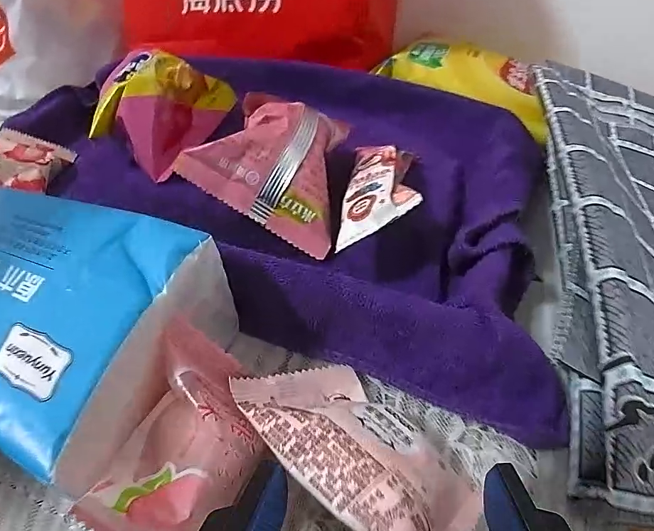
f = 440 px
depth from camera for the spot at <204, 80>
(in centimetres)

27.9 cm

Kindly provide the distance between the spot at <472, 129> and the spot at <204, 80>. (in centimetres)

18.2 cm

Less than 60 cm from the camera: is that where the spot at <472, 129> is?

yes

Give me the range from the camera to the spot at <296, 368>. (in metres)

0.162 m

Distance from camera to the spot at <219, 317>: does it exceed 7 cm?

yes

